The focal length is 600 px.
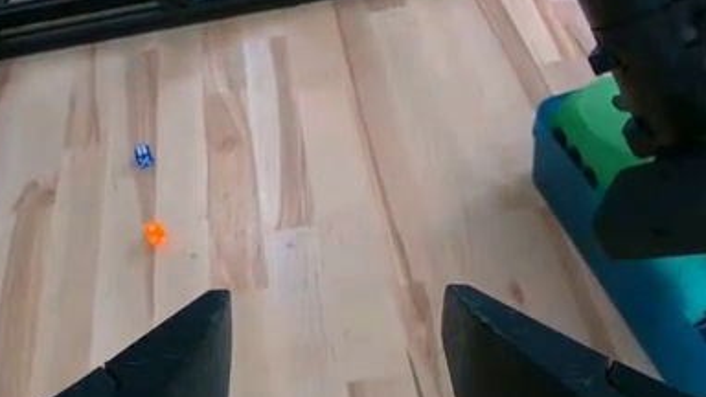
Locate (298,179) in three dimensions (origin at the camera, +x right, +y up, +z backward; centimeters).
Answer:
(-4.6, 1.6, -49.7)

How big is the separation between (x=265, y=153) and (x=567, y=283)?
260 mm

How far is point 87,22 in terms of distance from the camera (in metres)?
0.622

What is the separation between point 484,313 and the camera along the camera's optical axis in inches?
3.71

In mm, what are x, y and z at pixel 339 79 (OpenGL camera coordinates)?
(-14, 111, -567)

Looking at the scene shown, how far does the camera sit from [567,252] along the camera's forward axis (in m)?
0.445

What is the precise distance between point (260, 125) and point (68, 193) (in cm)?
17.8

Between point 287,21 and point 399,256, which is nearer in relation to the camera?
point 399,256

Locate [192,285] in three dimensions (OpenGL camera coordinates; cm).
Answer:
(-12.2, -6.6, -44.0)

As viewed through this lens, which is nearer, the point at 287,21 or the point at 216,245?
the point at 216,245

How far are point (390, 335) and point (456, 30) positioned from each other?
1.070 feet

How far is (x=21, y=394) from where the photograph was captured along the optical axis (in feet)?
1.287

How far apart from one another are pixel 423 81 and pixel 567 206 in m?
0.184

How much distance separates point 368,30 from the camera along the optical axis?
60.7 cm

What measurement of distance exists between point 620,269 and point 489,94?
0.208 meters

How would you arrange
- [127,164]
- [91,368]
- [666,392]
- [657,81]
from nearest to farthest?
[666,392] → [657,81] → [91,368] → [127,164]

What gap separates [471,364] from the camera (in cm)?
9.5

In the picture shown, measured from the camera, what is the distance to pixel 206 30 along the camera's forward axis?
0.624m

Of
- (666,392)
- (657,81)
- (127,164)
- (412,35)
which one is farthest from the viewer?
(412,35)

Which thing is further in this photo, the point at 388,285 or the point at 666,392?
the point at 388,285

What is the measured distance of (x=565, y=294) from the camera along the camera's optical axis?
0.425 metres

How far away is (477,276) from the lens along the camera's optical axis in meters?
0.436

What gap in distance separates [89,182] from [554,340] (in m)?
0.495
